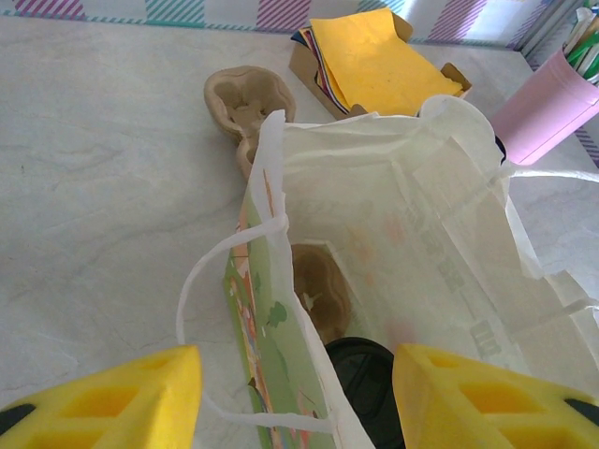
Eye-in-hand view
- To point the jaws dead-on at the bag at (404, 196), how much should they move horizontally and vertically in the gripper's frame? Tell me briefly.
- Shift 8.0cm to the right and 2.6cm down.
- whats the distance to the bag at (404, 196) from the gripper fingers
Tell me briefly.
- It measures 20.1cm.
